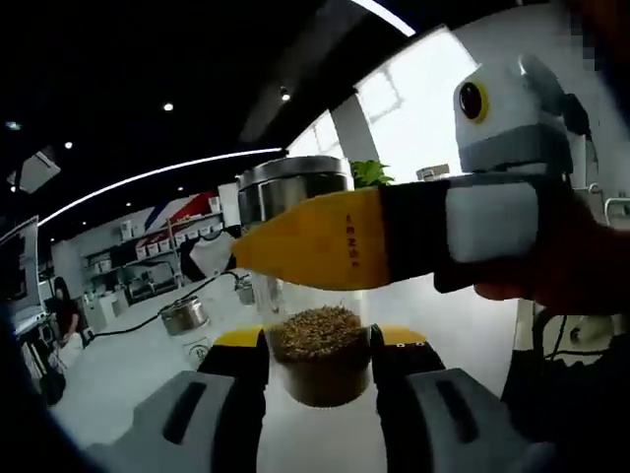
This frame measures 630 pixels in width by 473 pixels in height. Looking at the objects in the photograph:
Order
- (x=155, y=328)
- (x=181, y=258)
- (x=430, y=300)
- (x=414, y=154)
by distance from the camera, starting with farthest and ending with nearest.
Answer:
(x=414, y=154) → (x=181, y=258) → (x=155, y=328) → (x=430, y=300)

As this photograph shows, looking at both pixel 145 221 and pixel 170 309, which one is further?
pixel 145 221

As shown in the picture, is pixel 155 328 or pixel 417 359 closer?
pixel 417 359

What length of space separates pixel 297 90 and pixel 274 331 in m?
3.38

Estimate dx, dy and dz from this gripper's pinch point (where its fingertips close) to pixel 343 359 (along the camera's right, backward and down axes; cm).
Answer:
(1.2, 4.2, 0.6)

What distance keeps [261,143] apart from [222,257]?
3.69m

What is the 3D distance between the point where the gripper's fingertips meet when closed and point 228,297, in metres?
0.45

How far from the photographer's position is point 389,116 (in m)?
2.29

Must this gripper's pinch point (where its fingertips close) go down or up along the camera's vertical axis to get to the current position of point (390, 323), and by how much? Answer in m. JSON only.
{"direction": "down", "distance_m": 0.041}

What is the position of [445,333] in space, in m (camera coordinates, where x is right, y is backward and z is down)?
(0.106, -0.140, 0.084)

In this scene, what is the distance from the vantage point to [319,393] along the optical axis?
0.275ft

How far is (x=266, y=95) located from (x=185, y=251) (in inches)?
101.97

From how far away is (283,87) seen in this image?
2.41 metres

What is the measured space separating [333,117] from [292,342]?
3.48m

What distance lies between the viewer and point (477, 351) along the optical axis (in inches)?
3.96

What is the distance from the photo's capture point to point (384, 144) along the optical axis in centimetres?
250.7

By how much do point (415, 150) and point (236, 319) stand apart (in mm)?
2545

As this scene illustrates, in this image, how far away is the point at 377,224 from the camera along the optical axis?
0.05m

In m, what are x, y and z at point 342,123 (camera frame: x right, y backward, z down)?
(0.314, -2.868, -1.729)

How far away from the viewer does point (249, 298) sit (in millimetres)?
181

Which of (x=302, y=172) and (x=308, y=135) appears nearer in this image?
(x=302, y=172)

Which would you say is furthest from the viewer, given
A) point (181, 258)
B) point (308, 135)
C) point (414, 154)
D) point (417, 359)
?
point (308, 135)

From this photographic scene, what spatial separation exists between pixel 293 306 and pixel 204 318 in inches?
4.84

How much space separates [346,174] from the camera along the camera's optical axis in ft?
0.28

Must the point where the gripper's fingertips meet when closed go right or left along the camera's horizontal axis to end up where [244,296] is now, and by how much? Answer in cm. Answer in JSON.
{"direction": "left", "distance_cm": 7.1}

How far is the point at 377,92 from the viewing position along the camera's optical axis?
7.418 feet

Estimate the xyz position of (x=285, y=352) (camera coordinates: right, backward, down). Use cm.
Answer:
(-1.7, -8.4, 5.4)
